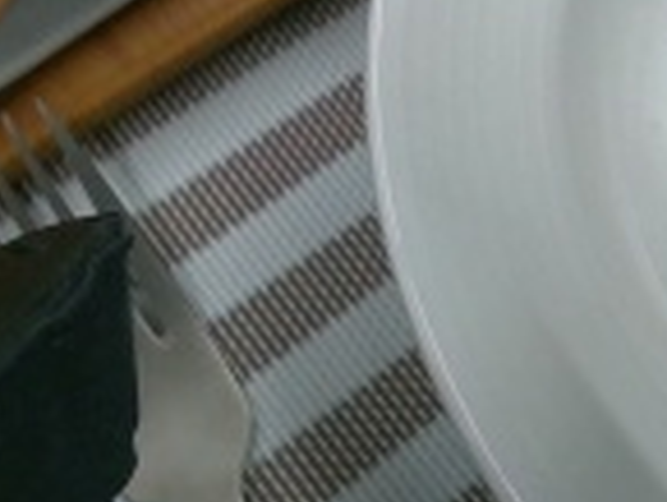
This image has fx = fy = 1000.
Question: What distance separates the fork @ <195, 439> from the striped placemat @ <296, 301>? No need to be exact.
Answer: 0.03 m

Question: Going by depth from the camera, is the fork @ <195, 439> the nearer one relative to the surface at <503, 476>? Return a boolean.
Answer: false

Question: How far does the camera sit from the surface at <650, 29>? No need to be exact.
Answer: 0.17 m

